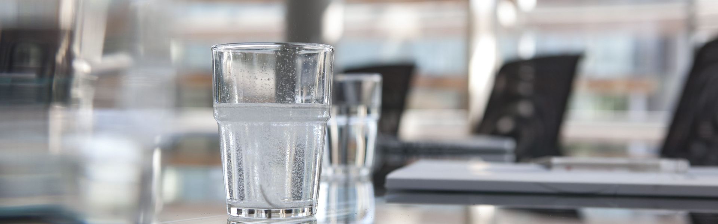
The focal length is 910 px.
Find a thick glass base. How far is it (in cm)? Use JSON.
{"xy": [270, 212], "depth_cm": 62.2}
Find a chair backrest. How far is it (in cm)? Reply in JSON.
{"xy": [530, 103], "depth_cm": 271.0}
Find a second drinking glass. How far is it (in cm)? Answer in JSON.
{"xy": [352, 126], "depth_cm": 107.8}
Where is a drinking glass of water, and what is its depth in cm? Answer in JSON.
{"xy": [272, 125], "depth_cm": 62.7}
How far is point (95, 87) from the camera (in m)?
1.194
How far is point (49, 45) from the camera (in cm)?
108.8
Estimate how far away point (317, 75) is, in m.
0.639
